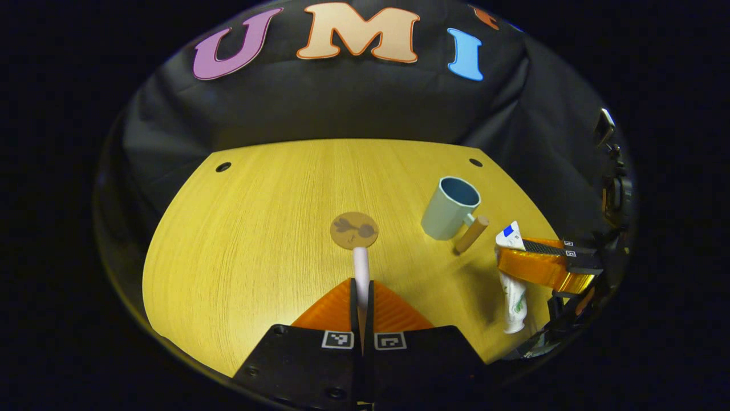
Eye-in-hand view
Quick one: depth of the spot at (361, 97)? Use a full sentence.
In camera coordinates, the spot at (361, 97) has a depth of 45.3cm.
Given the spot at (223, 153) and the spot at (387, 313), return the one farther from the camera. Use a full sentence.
For the spot at (223, 153) versus the spot at (387, 313), the deeper object is the spot at (223, 153).
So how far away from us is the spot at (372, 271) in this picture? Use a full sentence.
The distance from the camera to the spot at (372, 271) is 25.0cm.
